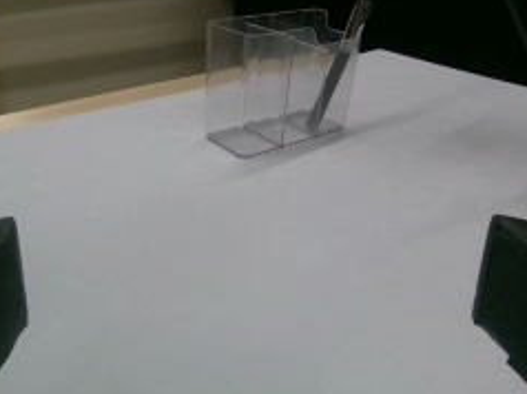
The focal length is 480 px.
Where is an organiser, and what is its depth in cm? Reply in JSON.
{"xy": [280, 58], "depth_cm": 37.0}
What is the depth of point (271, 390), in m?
0.209
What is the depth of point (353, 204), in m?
0.340
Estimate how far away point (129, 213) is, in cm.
32.7
